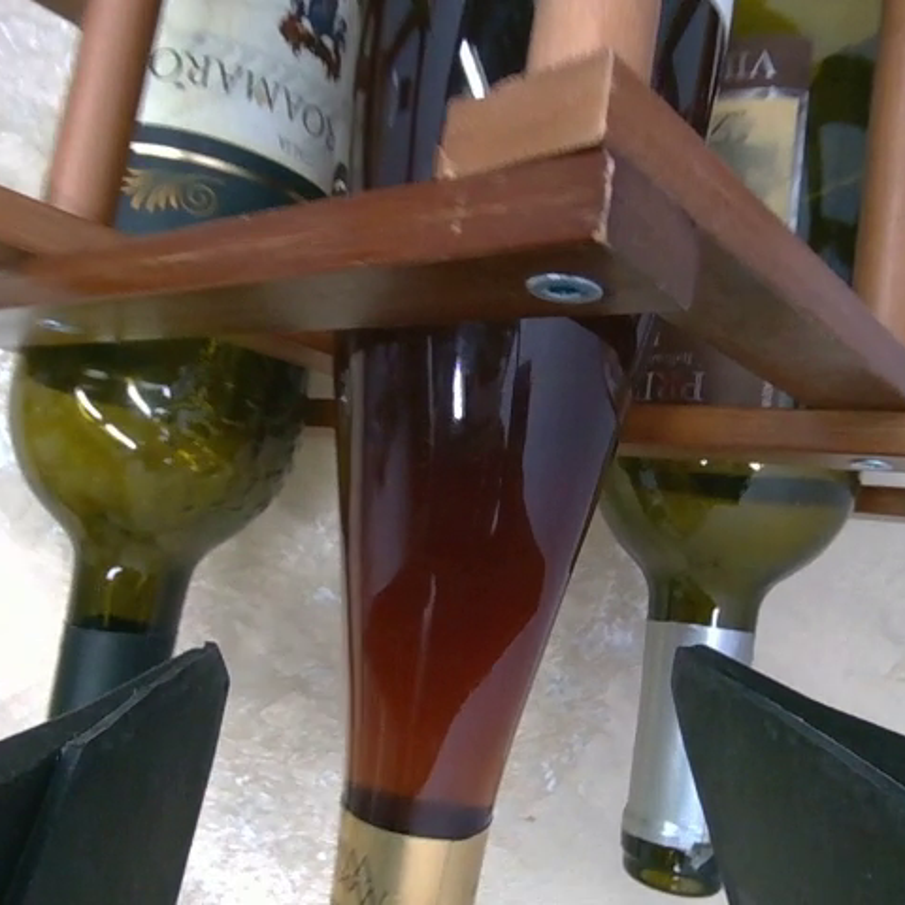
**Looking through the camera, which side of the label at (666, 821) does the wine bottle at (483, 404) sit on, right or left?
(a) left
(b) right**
a

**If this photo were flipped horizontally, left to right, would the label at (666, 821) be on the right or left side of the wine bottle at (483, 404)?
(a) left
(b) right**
a

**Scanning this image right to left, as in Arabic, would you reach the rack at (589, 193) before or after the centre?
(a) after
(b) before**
b

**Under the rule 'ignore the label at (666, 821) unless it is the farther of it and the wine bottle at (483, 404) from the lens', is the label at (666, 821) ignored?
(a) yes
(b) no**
b

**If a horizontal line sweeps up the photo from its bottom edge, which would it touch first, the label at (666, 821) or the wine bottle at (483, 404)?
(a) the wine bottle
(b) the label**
b

